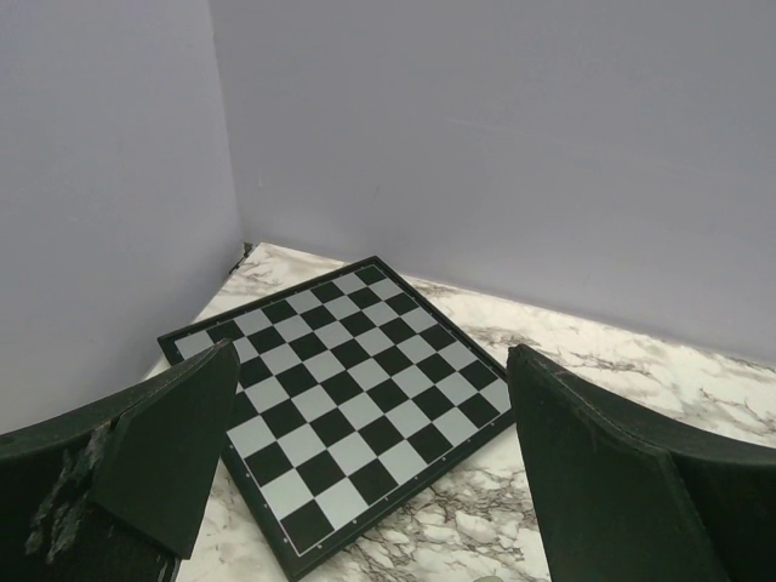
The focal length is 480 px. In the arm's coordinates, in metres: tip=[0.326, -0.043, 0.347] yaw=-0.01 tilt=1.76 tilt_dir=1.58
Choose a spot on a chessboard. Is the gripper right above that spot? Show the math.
Chessboard: pixel (365, 397)
Spot straight below the gripper: below the picture
Error right in the picture ≈ 0.014 m
Error up in the picture ≈ 0.226 m
Picture right, in the arm's axes = (cos(yaw), sin(yaw)) = (cos(-0.01), sin(-0.01)) = (1.000, -0.010)
Picture up, in the arm's axes = (-sin(yaw), cos(yaw)) = (0.010, 1.000)
Move = error right * picture right + error up * picture up = 0.014 * (1.000, -0.010) + 0.226 * (0.010, 1.000) = (0.016, 0.226) m
Goal = tip + move = (0.326, -0.043) + (0.016, 0.226) = (0.342, 0.183) m
Length of the move = sqrt(0.016^2 + 0.226^2) = 0.227 m
Lined up (within 0.02 m)? 0.227 >= 0.02, so no
